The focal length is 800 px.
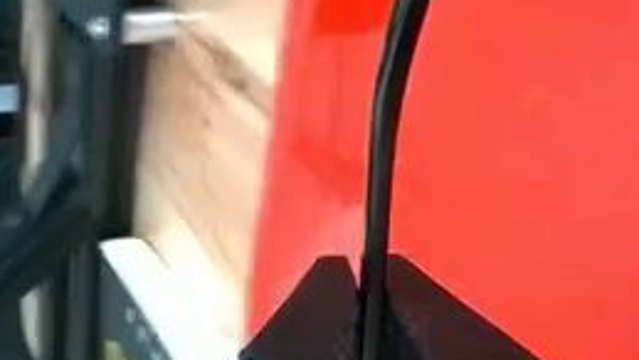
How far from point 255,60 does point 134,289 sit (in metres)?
0.110

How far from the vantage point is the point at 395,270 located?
0.099m

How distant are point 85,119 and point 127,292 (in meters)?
0.070

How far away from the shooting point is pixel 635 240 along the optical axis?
5.29 inches

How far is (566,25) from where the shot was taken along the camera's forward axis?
13.9cm

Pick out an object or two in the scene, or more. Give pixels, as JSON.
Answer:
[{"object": "dark spoon", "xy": [403, 28]}]

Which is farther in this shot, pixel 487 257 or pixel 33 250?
pixel 33 250

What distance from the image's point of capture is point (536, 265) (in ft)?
0.503

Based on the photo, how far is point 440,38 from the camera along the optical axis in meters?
0.166

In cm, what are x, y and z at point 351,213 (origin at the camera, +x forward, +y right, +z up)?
(18.8, 0.7, -0.8)

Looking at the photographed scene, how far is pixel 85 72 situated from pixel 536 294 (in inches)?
8.17

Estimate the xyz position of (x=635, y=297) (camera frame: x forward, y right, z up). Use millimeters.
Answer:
(136, 52, -19)

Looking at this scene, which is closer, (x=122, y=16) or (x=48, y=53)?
(x=122, y=16)

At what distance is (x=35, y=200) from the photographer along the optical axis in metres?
0.324

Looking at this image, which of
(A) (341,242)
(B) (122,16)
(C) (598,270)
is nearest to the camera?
(C) (598,270)

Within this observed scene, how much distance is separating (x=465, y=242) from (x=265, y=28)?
0.094 metres

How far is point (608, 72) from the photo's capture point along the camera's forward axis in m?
0.134

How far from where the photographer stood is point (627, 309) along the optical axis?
13.7 cm
